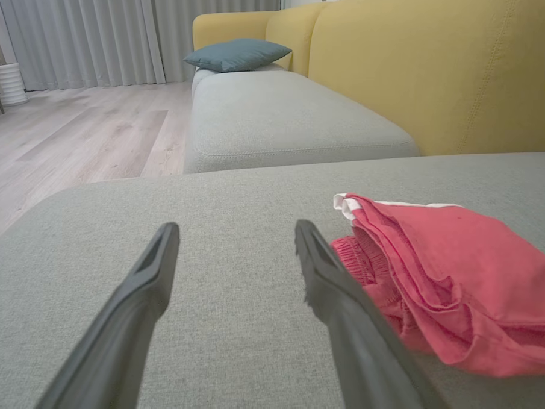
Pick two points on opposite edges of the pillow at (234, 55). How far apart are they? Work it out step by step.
Real size ~ 64.7 cm
Edges: (185, 58), (290, 52)
Apparent size = sqrt((290 - 185)**2 + (58 - 52)**2) = 105 px
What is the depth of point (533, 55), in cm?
53.3
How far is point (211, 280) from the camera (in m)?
0.270
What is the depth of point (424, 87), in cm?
71.1
